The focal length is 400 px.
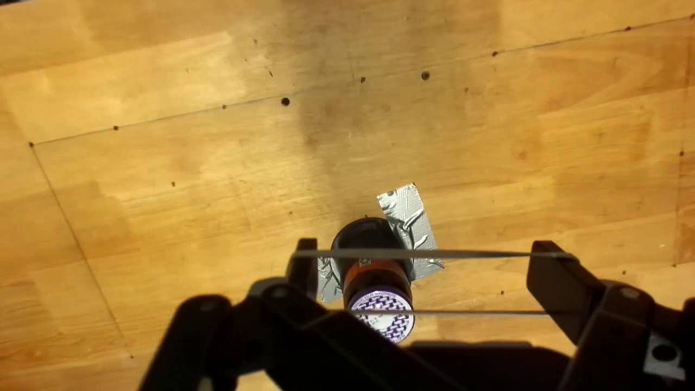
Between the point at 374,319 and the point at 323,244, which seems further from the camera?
the point at 323,244

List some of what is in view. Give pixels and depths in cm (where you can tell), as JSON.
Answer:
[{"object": "rubber band", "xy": [447, 254]}, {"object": "jar", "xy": [377, 269], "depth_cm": 39.7}]

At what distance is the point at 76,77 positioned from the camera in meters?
0.437

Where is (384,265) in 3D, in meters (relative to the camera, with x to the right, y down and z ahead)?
(0.036, 0.069, 0.404)

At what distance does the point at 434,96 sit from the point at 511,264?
243 mm

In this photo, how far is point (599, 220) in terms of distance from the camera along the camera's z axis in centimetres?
50.2

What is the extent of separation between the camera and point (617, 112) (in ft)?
1.494

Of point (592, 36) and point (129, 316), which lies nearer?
point (592, 36)

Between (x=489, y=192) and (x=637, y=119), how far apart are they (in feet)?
0.598

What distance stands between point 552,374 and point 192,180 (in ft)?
1.512

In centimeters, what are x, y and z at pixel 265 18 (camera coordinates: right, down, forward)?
(-8.7, -18.8, 41.8)

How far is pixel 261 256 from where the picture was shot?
1.686ft

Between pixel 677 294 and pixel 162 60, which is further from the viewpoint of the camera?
pixel 677 294

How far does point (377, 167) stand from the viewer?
1.566ft

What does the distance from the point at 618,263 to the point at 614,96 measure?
0.719ft

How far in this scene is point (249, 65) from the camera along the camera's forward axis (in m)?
0.435

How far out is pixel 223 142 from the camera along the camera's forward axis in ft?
1.526

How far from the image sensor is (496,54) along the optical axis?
17.05 inches
